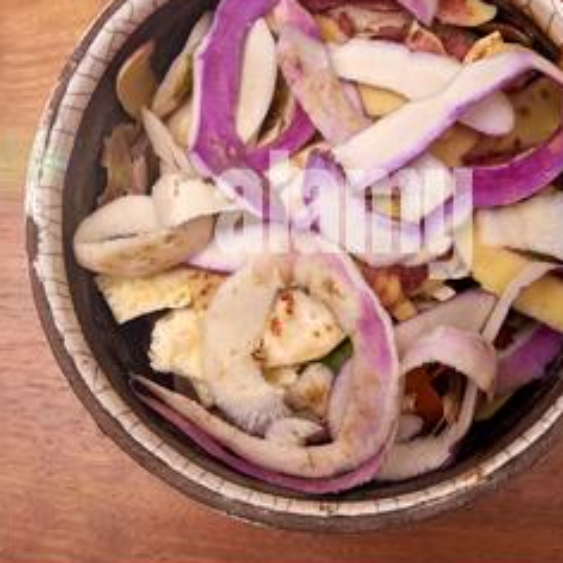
How far is the ceramic bowl seen at (x=170, y=22) from the brown peel scrap seen at (x=127, y=163)?
0.045 meters

To pick up the brown peel scrap seen at (x=127, y=163), how wide is it across?
0.018 meters

Quick one: depth of the ceramic bowl seen at (x=170, y=22)?
0.518 meters

Range to the brown peel scrap seen at (x=127, y=163)?
0.526 meters

